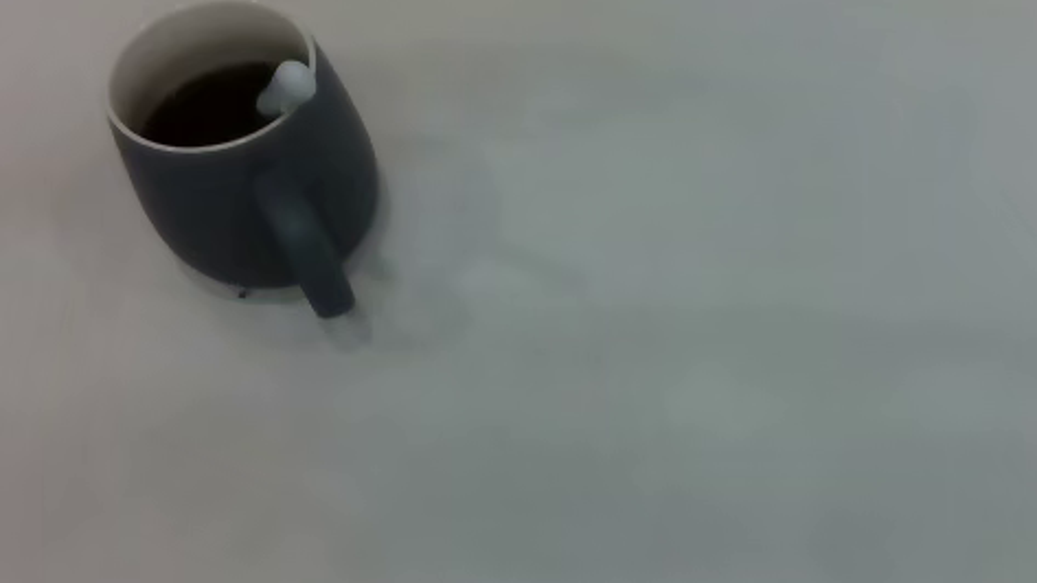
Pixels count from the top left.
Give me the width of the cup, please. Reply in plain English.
In reality, the cup is 9.2 centimetres wide.
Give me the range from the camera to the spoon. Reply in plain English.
In camera coordinates, the spoon has a depth of 50.5 centimetres.
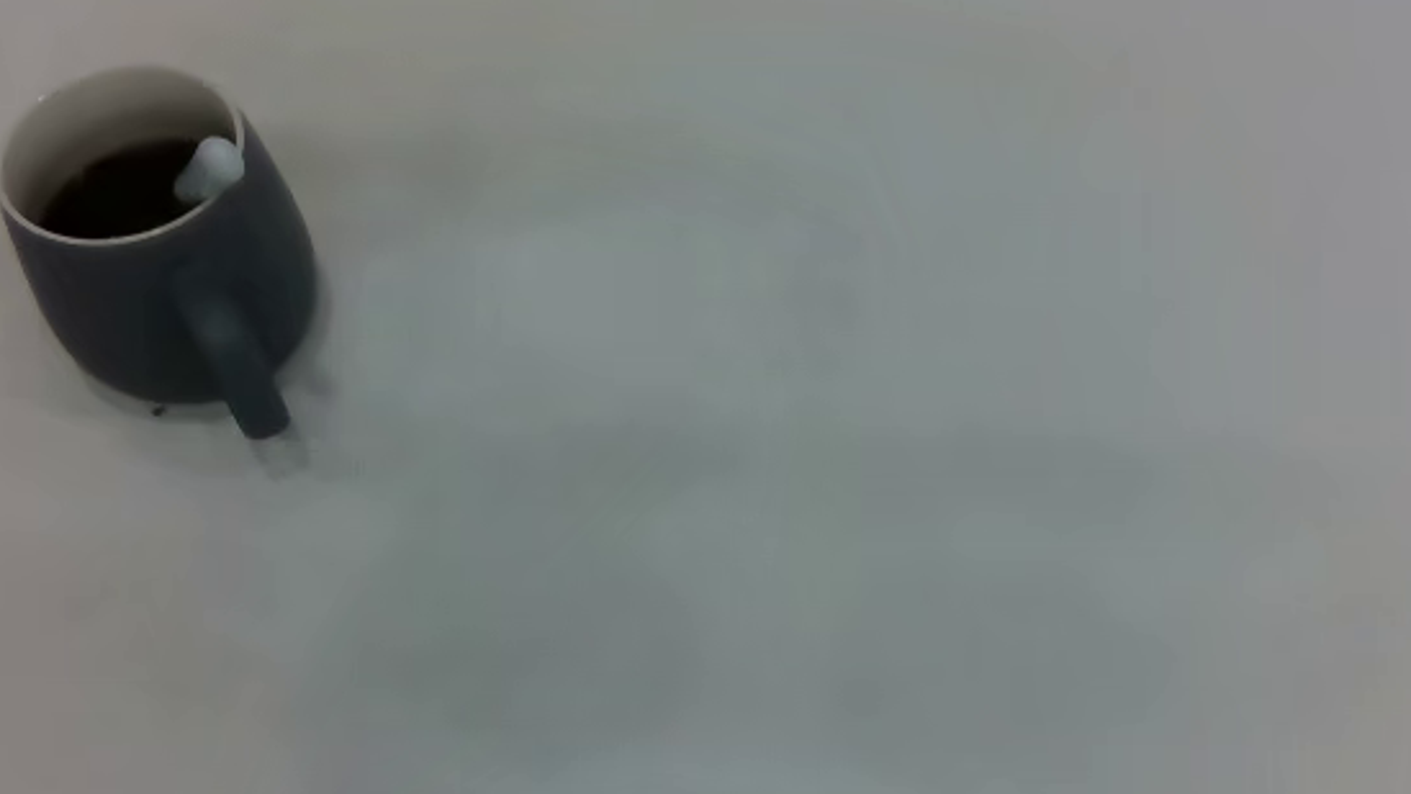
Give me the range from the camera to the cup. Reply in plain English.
In camera coordinates, the cup has a depth of 49.6 centimetres.
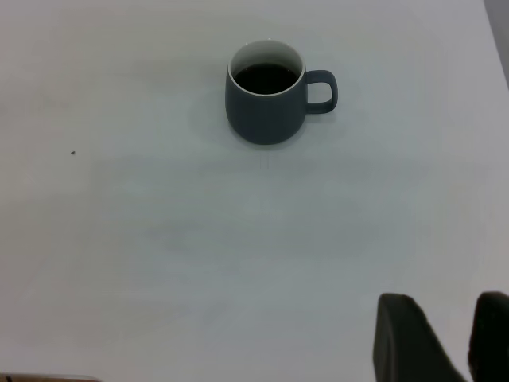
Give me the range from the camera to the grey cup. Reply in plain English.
In camera coordinates, the grey cup has a depth of 50.8 centimetres.
